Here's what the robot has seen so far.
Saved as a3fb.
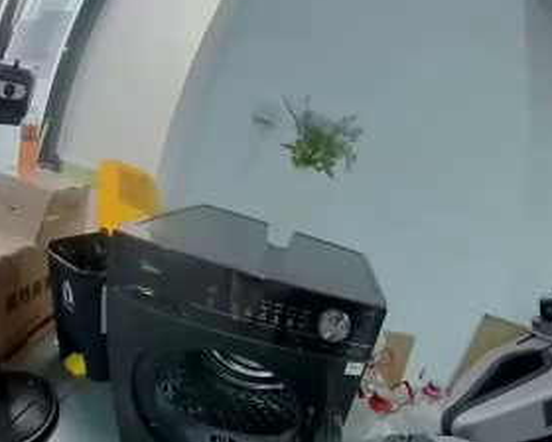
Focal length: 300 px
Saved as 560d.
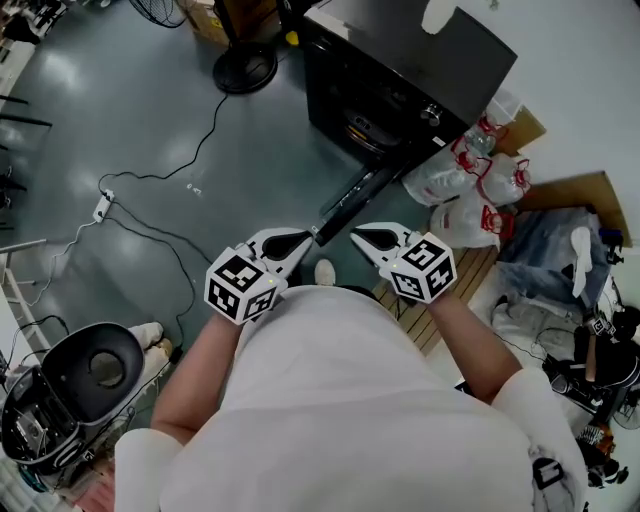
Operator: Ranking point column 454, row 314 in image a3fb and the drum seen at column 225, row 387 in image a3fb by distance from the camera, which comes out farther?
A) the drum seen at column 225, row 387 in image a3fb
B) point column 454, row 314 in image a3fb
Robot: B
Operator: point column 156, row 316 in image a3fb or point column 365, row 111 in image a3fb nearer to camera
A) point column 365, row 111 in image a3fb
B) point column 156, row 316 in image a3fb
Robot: B
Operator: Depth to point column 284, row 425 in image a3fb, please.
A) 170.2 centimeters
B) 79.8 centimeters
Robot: B
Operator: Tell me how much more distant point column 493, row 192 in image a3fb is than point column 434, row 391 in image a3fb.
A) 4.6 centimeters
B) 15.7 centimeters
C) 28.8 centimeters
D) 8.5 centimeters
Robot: B
